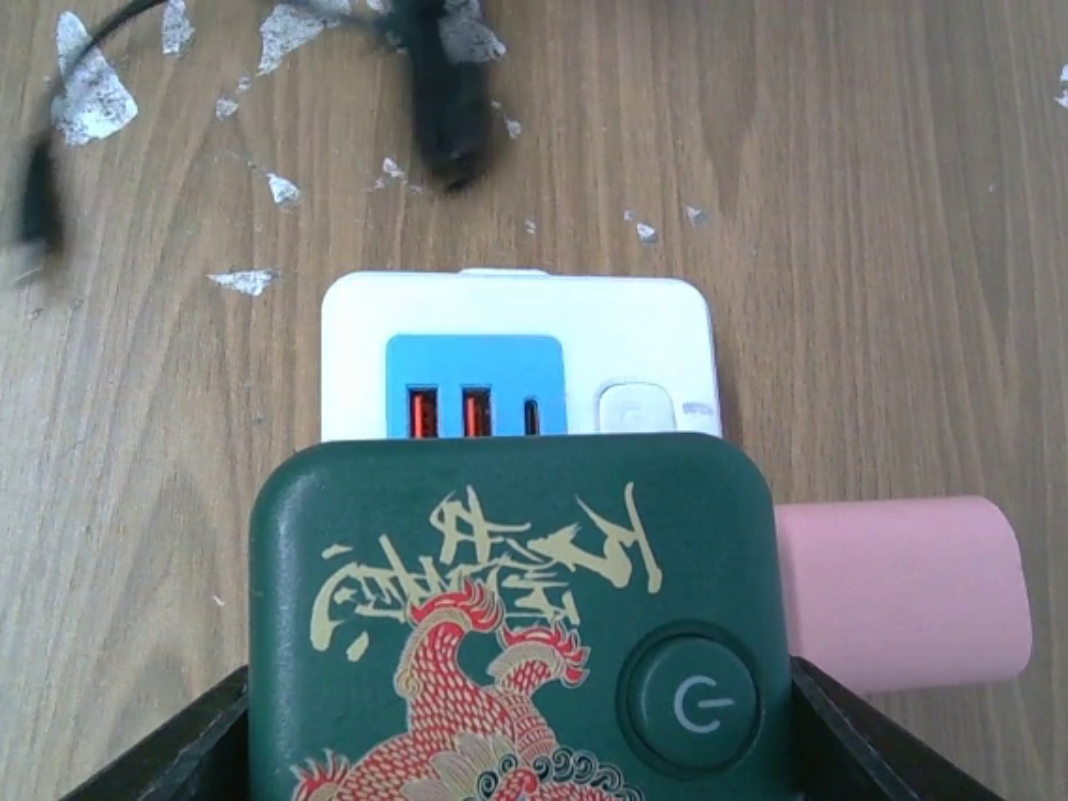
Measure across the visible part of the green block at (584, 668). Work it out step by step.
Physical span ≈ 5.6 cm
Endpoints: (251, 668), (788, 668)
Span in the image = 788 - 251 = 537 px
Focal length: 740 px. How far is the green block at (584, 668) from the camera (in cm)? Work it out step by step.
Depth = focal length * physical span / span in the image = 740 * 5.6 / 537 = 7.7 cm
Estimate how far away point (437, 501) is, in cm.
7.5
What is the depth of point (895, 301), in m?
0.195
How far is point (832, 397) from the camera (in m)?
0.186
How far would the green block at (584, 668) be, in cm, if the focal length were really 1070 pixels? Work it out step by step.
Depth = focal length * physical span / span in the image = 1070 * 5.6 / 537 = 11.2 cm
